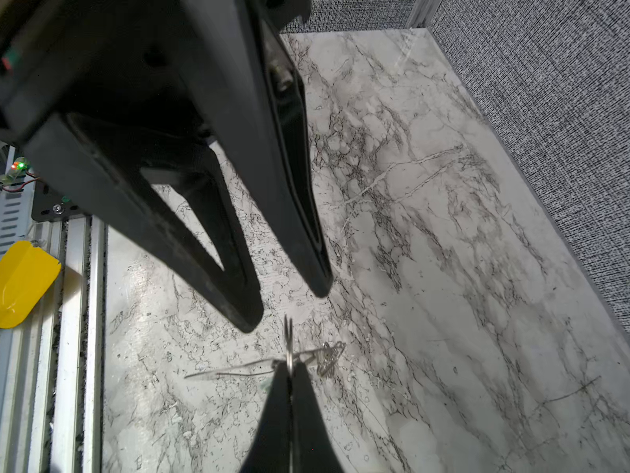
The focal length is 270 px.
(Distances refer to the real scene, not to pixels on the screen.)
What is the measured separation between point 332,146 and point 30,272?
17.80 inches

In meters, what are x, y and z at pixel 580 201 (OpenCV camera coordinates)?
(0.450, -0.058, 0.488)

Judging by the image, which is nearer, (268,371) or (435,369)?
(268,371)

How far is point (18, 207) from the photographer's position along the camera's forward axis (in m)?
0.329

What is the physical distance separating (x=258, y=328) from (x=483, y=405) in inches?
11.79

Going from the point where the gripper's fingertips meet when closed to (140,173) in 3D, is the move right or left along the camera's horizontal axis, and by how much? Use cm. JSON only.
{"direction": "left", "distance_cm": 4.4}

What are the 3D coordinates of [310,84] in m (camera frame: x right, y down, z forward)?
(-0.011, -0.285, 0.519)

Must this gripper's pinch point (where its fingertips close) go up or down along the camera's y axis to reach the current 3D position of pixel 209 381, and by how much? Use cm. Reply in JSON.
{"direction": "down", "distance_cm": 11.2}

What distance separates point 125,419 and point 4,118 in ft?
1.068

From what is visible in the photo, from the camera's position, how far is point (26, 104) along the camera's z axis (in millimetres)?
61

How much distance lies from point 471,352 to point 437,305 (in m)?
0.067

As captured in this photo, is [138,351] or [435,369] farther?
[435,369]

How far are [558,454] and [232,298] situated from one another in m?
0.478

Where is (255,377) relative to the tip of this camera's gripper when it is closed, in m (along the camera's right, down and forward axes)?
(-0.064, 0.110, 0.223)

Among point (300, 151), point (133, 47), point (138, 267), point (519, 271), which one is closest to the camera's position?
point (133, 47)

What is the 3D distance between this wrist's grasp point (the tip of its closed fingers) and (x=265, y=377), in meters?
0.257

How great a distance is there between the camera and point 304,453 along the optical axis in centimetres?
6.0

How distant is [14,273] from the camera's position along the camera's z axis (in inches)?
11.41

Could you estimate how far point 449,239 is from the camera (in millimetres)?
443

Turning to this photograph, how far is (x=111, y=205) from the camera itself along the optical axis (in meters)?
0.071

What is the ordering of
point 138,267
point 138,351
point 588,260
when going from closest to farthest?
point 138,351
point 138,267
point 588,260

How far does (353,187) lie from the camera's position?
44.6 centimetres

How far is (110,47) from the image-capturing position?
56mm

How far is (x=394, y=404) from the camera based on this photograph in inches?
13.39

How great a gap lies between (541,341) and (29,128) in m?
0.550

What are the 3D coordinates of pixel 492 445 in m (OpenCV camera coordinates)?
(0.212, 0.234, 0.347)

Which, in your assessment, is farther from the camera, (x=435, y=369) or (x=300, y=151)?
(x=435, y=369)
